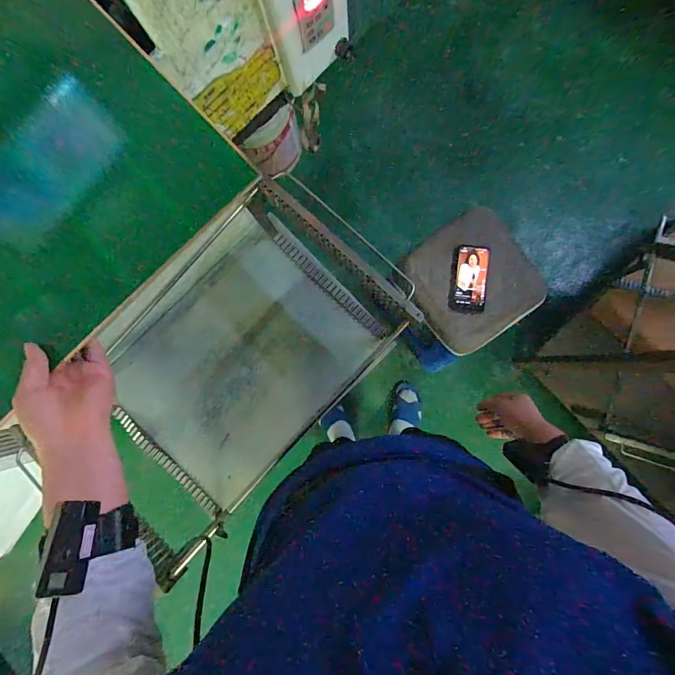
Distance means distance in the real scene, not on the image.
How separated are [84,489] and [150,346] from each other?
612 millimetres

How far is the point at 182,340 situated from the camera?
0.935 metres

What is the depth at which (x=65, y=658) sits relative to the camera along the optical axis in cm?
30.3

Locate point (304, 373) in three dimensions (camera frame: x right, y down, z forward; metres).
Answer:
(-0.081, 0.089, 0.925)

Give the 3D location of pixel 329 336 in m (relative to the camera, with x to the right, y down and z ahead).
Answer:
(-0.020, -0.002, 0.914)

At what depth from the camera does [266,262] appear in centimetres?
92.9

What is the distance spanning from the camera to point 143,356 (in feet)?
3.039

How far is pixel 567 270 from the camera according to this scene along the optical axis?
155.9cm

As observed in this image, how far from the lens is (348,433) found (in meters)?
1.351

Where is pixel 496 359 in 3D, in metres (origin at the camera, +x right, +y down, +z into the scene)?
(0.576, 0.079, 1.371)

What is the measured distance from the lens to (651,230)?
1280mm

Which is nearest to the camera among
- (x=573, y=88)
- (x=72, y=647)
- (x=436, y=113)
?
(x=72, y=647)

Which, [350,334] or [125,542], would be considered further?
[350,334]

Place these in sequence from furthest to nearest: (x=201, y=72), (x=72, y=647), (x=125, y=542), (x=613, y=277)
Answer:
(x=613, y=277)
(x=201, y=72)
(x=125, y=542)
(x=72, y=647)

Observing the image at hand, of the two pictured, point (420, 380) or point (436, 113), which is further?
point (420, 380)

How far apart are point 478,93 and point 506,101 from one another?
7.1 cm

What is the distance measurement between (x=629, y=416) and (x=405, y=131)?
904 mm

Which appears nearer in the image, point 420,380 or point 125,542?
point 125,542

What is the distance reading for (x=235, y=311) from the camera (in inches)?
37.05

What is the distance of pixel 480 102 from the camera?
865 millimetres

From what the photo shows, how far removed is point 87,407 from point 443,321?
80.8cm

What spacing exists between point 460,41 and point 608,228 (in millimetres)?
1011

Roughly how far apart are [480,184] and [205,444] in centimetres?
91.3
